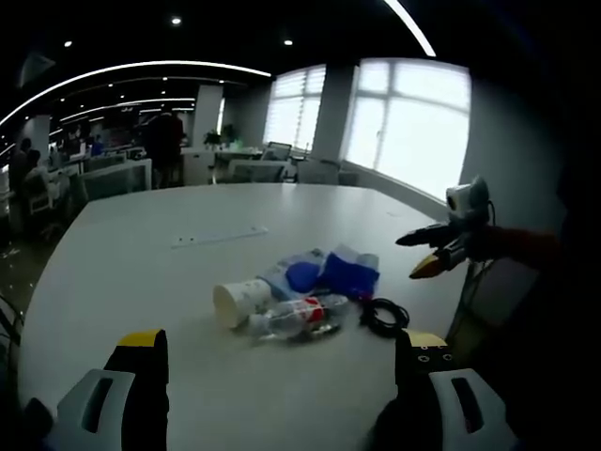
Estimate the camera's range to pixel 336,140. Looking through the camera, pixel 336,140 is about 2.68 m away.
I want to know how far pixel 199,115 is from the camera. The depth of pixel 199,115 is 4.05 m.
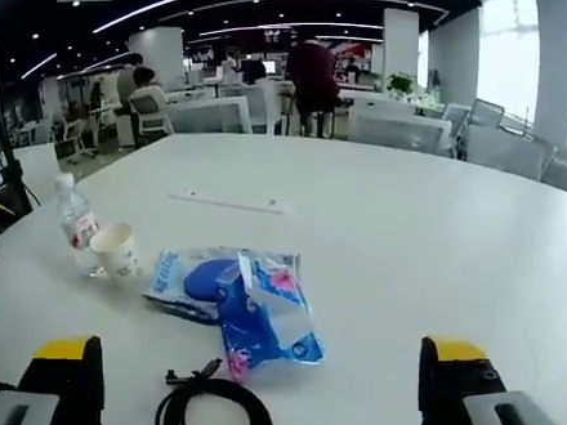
Estimate the camera's range to pixel 135,36. Looking through the camera, pixel 135,36 is about 4.32 m away.
I want to know how far pixel 165,10 is from the camera. The depth of pixel 165,10 is 4.07 m.
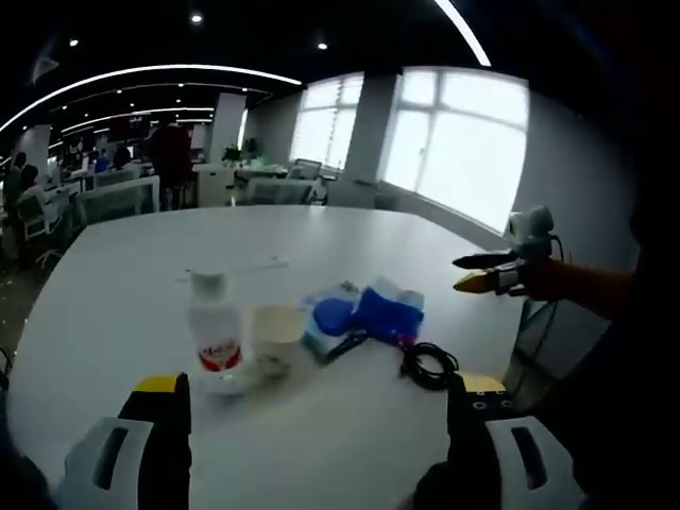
Estimate the camera's range to pixel 258,275. Looking through the camera, pixel 258,275 is about 0.49 m away.
I want to know how far pixel 325,147 is from the camera. The depth of pixel 325,147 is 3.38 m.
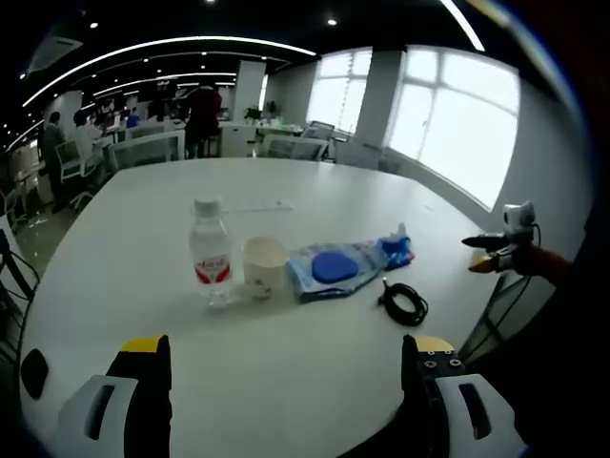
Estimate the camera's range to pixel 211,332. Looking through the camera, pixel 211,332 is about 0.25 m away.
I want to know how far pixel 294,110 is from the camera. The depth of pixel 294,110 is 4.18 m.
